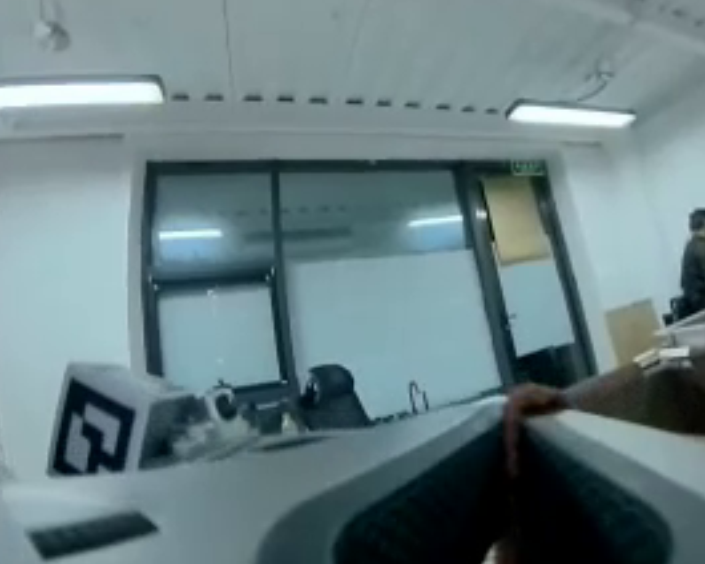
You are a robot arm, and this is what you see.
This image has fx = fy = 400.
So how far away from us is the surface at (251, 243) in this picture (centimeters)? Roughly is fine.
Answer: 325cm.
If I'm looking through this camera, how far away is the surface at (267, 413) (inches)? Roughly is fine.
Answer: 118in.
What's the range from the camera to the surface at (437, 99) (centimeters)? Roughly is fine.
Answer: 290cm.
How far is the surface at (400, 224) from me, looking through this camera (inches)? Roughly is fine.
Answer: 133in.
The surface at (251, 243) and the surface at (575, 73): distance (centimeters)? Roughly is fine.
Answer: 287cm.
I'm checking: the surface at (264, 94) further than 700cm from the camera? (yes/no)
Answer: No.
